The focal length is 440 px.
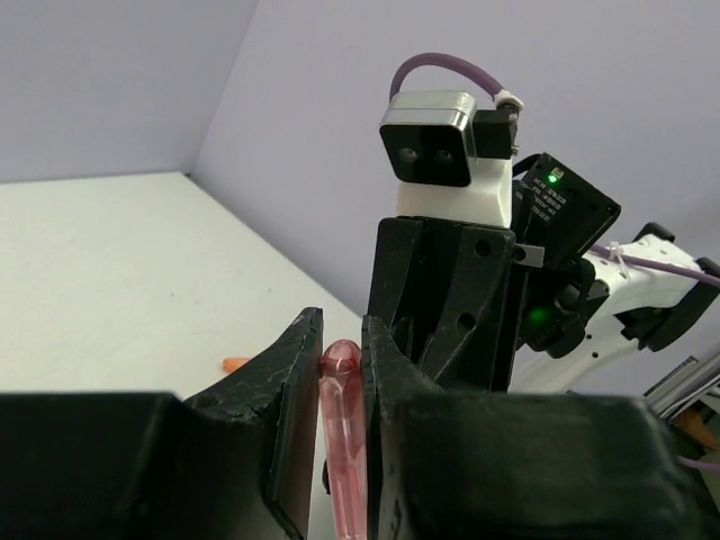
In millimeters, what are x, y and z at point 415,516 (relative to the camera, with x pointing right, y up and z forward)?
(4, -18, 33)

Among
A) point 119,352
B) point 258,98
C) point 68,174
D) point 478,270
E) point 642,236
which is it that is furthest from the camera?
point 258,98

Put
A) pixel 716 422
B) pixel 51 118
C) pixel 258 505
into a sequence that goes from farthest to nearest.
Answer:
1. pixel 716 422
2. pixel 51 118
3. pixel 258 505

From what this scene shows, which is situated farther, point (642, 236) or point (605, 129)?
point (605, 129)

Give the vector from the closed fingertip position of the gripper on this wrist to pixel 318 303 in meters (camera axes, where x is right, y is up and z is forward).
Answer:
(-0.071, -0.038, 0.678)

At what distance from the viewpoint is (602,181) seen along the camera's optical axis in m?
0.666

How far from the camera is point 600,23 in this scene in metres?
0.622

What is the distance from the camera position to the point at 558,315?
0.305 metres

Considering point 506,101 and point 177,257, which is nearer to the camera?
point 506,101

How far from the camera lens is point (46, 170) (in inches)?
26.72

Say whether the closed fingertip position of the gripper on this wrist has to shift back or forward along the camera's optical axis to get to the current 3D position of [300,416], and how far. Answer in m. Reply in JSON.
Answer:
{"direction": "back", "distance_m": 0.059}

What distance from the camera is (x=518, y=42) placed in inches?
26.45

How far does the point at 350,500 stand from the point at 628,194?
67.8 cm

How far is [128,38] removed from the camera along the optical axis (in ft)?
2.144

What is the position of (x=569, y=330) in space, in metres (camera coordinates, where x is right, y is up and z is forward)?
(0.149, -0.040, 0.312)

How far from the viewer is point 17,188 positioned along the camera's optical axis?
642mm

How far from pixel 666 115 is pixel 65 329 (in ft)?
2.732

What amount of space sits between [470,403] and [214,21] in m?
0.897

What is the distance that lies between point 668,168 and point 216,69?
0.790m

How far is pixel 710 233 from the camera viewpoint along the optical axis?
63.1 cm

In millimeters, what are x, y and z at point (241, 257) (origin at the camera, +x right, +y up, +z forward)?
(-218, 31, 813)

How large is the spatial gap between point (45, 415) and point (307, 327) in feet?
0.304

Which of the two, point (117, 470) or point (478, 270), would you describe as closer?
point (117, 470)

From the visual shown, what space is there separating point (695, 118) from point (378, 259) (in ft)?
2.077

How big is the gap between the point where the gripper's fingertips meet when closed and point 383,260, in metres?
0.068

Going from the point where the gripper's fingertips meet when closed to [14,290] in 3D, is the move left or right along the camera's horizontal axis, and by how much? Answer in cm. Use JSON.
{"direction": "left", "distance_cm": 39.8}

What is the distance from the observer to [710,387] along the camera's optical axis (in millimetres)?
658
